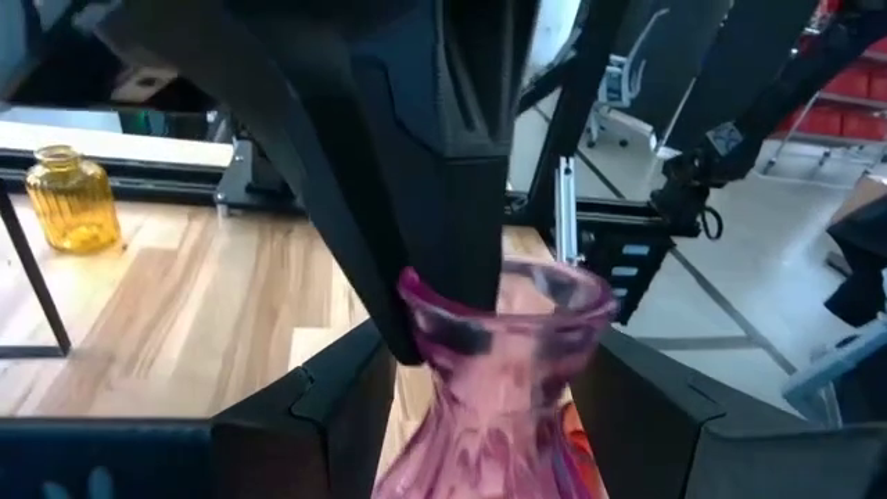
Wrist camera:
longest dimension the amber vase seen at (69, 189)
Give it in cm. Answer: 10 centimeters
